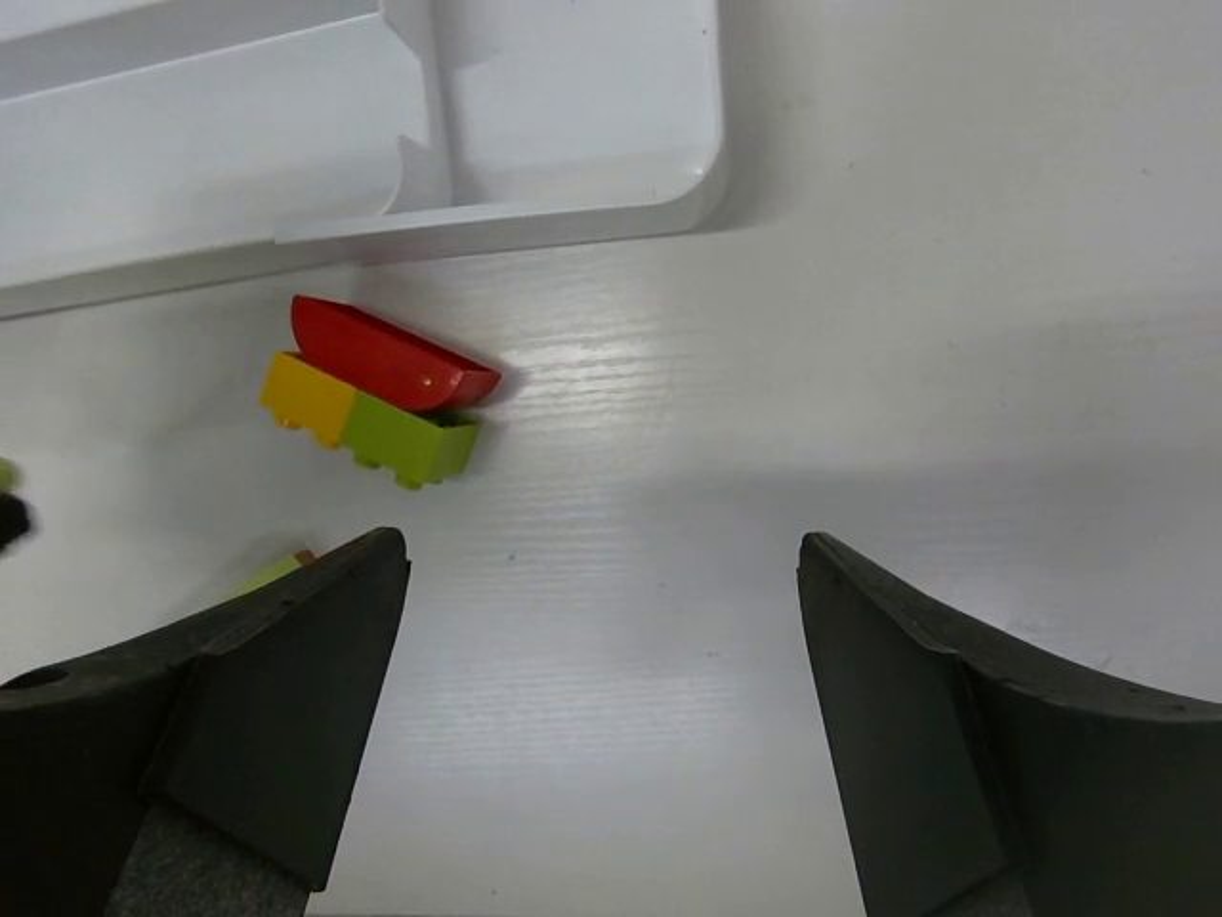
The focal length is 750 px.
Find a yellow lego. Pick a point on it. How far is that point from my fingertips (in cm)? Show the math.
Where the fingertips would meet: pixel (598, 549), depth ≈ 14.9 cm
Yellow lego: pixel (302, 396), depth ≈ 23.8 cm
Forward = object depth - fingertip depth = 23.8 - 14.9 = 8.9 cm
Right of the fingertips ≈ -9.8 cm
Down from the fingertips ≈ -3.7 cm
Total distance = √(forward² + right² + down²) = √(8.9² + (-9.8)² + (-3.7)²) = 13.7 cm
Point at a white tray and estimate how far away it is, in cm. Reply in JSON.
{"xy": [193, 142], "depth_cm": 26.6}
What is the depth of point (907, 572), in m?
0.24
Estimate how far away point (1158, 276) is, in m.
0.22
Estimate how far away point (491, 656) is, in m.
0.27
